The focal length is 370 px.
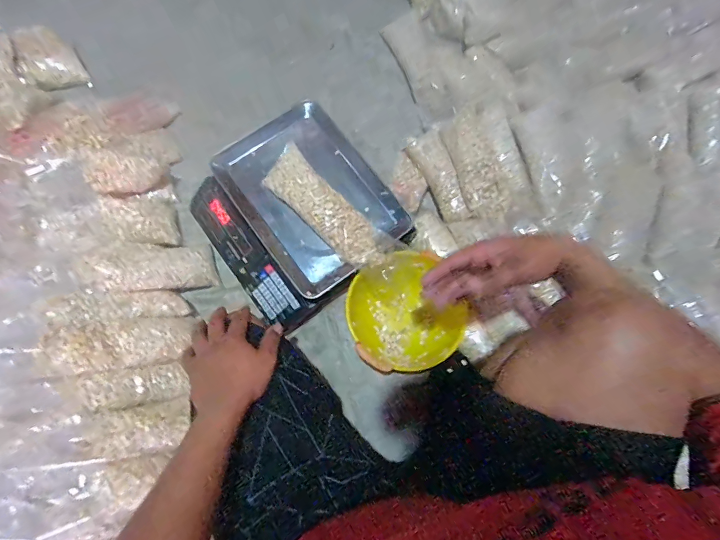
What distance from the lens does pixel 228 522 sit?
396 mm

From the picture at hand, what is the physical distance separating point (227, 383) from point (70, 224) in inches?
17.38

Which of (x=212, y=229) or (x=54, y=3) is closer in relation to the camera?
(x=212, y=229)

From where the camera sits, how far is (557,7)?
33.13 inches

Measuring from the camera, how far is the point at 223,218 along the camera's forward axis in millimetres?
706

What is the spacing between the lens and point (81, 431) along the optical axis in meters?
0.547

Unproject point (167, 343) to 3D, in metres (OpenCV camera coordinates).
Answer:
(-0.327, 0.125, 0.631)

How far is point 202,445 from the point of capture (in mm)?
424

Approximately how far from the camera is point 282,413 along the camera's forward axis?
0.491 meters

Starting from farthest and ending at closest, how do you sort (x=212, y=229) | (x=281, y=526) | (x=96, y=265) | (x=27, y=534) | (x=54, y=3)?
(x=54, y=3), (x=212, y=229), (x=96, y=265), (x=27, y=534), (x=281, y=526)

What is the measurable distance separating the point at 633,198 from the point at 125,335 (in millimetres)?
926

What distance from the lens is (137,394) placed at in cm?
59.4

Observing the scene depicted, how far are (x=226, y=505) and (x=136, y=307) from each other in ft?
1.247

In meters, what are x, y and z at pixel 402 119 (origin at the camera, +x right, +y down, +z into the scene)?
(0.099, -0.351, 0.864)

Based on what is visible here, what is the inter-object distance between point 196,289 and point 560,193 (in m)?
0.696

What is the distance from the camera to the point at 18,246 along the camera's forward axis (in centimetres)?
62.3

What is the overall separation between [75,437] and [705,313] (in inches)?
38.77

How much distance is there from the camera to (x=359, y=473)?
1.630ft

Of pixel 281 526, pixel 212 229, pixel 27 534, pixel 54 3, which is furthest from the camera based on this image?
pixel 54 3

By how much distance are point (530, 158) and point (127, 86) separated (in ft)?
3.835

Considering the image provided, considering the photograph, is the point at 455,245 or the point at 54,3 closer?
the point at 455,245

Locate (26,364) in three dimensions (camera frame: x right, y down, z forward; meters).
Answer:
(-0.486, 0.138, 0.541)

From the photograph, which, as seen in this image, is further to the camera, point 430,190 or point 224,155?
point 430,190
